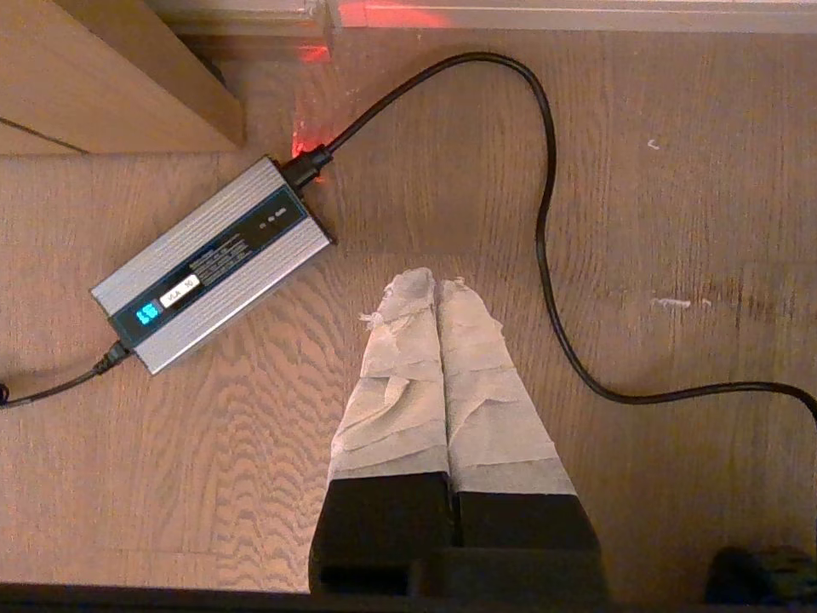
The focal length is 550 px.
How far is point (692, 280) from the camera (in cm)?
54.8
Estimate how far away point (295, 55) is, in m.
0.538
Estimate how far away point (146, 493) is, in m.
0.582
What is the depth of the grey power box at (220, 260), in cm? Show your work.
Real span ≈ 21.2 cm
Edges: (120, 338), (300, 199)
Span in pixels = sqrt((300 - 120)^2 + (338 - 199)^2) = 227 px
Depth = focal length * real span / span in pixels = 550 * 21.2 / 227 = 51.4 cm
